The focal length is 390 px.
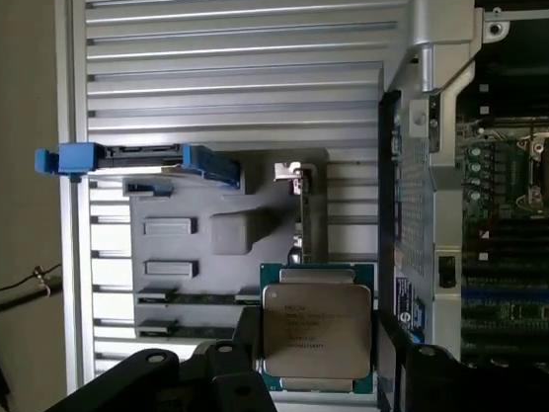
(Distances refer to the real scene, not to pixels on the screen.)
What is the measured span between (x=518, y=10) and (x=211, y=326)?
1.241 ft

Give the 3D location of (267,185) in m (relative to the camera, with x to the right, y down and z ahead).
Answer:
(-0.007, -0.022, 0.409)

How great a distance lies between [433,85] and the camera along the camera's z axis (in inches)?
9.21

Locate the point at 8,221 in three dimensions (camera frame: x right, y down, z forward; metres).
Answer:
(-0.962, 0.058, 1.421)

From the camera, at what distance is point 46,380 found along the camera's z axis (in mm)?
1412

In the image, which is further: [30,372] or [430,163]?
[30,372]

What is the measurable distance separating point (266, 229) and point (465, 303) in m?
0.209

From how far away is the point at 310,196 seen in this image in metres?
0.365

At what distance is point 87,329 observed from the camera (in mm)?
450

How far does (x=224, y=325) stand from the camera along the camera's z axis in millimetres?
417

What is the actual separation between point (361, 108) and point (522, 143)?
15.7cm

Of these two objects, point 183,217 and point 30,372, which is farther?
point 30,372

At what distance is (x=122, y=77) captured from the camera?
440mm

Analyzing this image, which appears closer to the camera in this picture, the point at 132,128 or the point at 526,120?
the point at 526,120

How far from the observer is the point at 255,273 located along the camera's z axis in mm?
413

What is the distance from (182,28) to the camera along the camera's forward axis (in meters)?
0.426

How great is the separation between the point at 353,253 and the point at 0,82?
5.074ft
